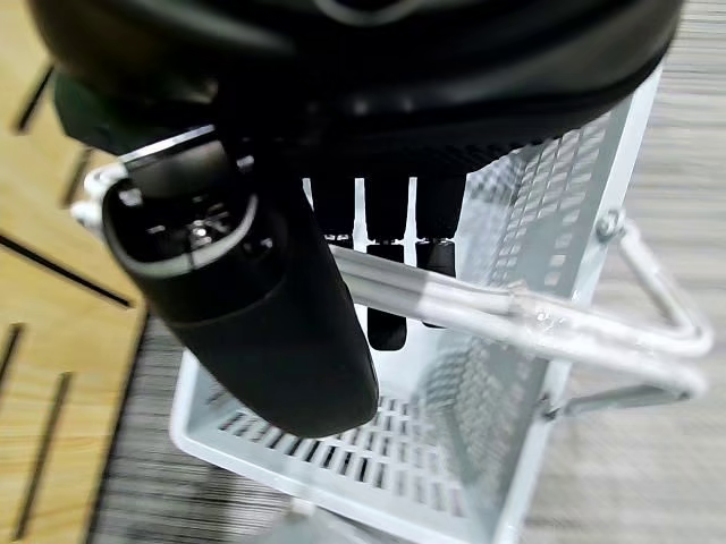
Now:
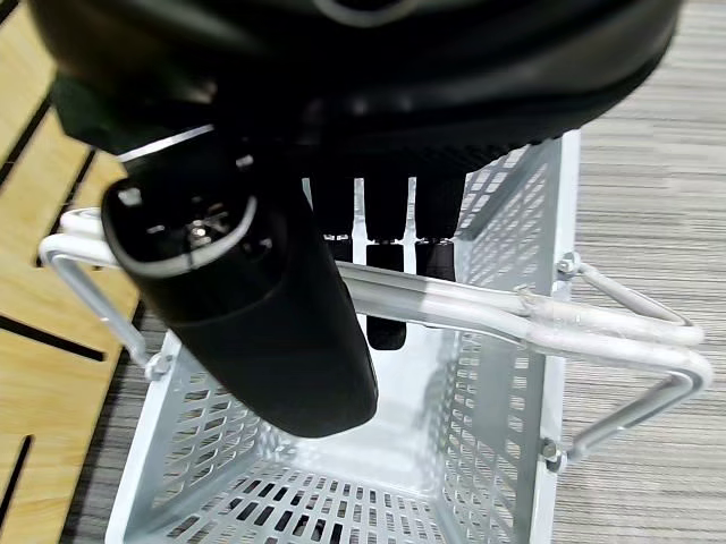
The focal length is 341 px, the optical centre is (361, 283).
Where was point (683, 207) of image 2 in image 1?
[702, 161]
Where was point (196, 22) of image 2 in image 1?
on the gripper
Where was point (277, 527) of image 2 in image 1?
hidden
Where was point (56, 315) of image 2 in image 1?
[88, 258]
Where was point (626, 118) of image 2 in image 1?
hidden
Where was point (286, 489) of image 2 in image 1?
hidden
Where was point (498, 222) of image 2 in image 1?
hidden
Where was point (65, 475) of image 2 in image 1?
[101, 414]
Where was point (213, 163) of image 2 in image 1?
on the gripper
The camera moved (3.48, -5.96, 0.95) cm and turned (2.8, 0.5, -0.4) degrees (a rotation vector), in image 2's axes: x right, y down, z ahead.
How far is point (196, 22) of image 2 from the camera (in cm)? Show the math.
In image 1: it moves with the camera, so can't triangulate
Depth ≈ 4.2 cm
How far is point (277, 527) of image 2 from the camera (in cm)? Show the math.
In image 1: hidden, so can't triangulate
Depth ≈ 27.6 cm
